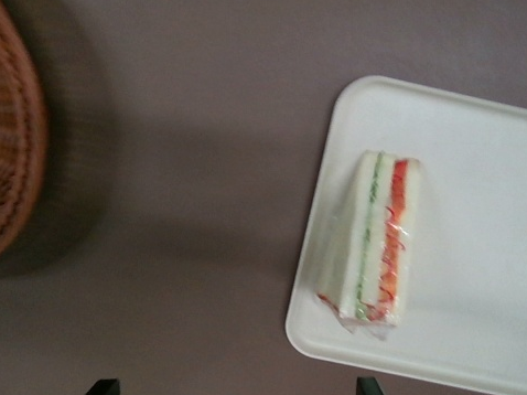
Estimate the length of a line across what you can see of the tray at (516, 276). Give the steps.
Real span ≈ 27.1 cm
Edges: (462, 388), (523, 110)
Span in pixels = √((523 - 462)² + (388 - 110)²) = 285 px
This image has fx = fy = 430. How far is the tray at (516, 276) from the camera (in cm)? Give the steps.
Depth = focal length × real span / span in pixels = 430 × 27.1 / 285 = 40.9 cm
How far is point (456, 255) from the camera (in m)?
0.39
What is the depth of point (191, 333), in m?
0.43
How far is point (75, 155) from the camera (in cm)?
38.3
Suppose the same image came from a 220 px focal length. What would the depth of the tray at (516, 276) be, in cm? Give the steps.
Depth = focal length × real span / span in pixels = 220 × 27.1 / 285 = 20.9 cm
